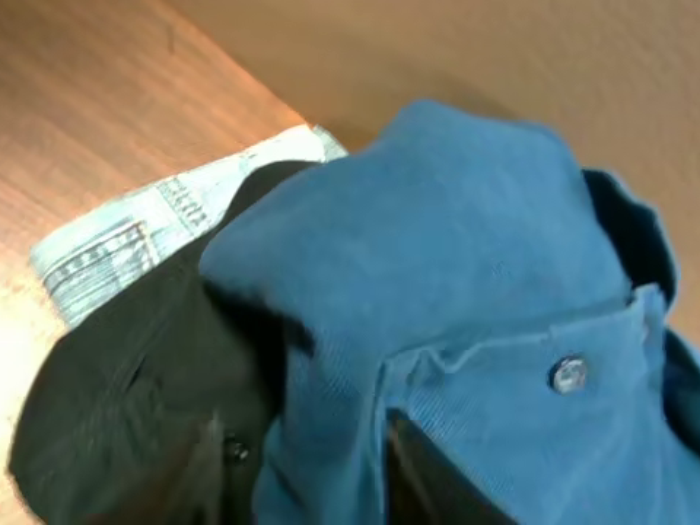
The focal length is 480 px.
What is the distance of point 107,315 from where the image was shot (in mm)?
191

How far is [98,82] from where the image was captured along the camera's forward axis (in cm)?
28.5

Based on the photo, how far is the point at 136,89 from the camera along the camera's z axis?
11.62 inches

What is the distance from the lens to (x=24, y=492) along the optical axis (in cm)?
15.7

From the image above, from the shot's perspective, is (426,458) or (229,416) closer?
(426,458)

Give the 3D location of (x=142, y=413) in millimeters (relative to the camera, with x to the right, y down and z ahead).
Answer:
(-79, 57, 172)

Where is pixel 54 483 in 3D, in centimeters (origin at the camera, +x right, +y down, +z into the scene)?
(-10.6, 7.9, 15.9)

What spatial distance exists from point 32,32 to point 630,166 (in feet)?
1.166

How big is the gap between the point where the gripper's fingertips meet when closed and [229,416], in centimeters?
6.4

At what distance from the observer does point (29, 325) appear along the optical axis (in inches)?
9.03

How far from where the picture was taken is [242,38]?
1.046ft

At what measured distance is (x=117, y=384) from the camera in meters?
0.177

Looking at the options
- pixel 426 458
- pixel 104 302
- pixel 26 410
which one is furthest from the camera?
pixel 104 302

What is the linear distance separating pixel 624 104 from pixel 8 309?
12.71 inches

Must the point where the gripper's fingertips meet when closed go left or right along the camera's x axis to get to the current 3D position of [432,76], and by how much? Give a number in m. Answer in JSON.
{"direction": "right", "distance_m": 0.057}

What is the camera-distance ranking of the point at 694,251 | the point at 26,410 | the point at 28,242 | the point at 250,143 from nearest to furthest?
the point at 26,410
the point at 28,242
the point at 694,251
the point at 250,143

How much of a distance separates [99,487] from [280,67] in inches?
10.75

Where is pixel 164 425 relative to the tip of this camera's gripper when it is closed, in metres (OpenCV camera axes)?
(-0.059, 0.026, 0.074)

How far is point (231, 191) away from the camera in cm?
24.0

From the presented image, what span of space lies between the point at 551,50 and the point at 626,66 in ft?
0.107

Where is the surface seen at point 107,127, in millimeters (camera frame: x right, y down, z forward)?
(-150, -84, 279)

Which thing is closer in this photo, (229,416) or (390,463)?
(390,463)

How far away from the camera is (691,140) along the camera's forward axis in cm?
23.7

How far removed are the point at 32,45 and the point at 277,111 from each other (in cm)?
16.0

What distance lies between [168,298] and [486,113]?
202 millimetres

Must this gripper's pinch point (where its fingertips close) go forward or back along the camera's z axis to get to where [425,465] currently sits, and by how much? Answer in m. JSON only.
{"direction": "back", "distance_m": 0.024}
